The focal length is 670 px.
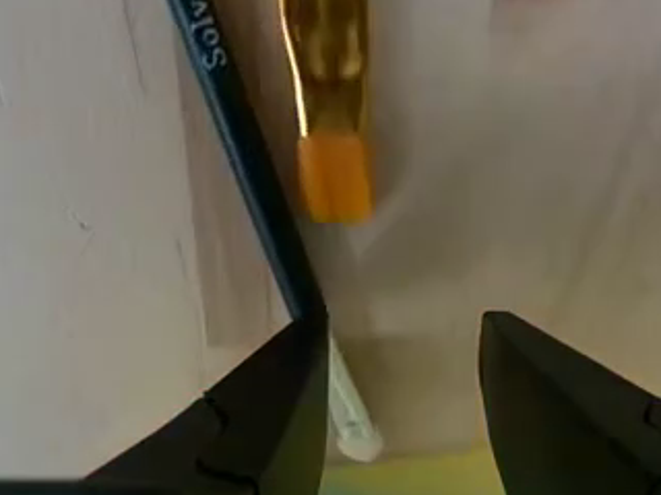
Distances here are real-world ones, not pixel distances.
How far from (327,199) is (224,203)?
0.053 ft

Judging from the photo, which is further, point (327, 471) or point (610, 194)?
point (327, 471)

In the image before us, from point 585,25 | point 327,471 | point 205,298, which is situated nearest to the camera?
point 585,25

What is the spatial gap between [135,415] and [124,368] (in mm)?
12

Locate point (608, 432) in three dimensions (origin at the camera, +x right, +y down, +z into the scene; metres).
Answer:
(0.028, 0.018, 0.066)

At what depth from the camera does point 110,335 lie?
0.116 metres

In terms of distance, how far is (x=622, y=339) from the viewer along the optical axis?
12.7cm

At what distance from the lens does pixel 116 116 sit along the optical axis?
9.6 centimetres

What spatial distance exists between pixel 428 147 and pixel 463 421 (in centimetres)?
6.1

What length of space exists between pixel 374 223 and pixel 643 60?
48 millimetres

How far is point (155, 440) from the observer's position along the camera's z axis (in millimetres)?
66

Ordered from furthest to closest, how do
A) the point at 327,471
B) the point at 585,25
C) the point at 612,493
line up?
the point at 327,471, the point at 585,25, the point at 612,493

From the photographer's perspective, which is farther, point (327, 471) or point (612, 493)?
point (327, 471)

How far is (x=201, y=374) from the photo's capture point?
123 millimetres

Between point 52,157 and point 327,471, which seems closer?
point 52,157

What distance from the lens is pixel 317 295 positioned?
4.42 inches

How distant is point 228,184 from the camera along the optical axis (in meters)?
0.103

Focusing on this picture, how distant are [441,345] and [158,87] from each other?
6.7cm

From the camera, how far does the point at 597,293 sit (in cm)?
12.0

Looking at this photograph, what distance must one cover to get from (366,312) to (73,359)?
0.052 metres

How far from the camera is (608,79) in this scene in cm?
9.8

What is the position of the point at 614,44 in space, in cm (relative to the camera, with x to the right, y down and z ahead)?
(4.2, -3.0, 9.6)

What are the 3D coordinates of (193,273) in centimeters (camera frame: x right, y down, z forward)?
(-2.3, 0.4, 11.1)
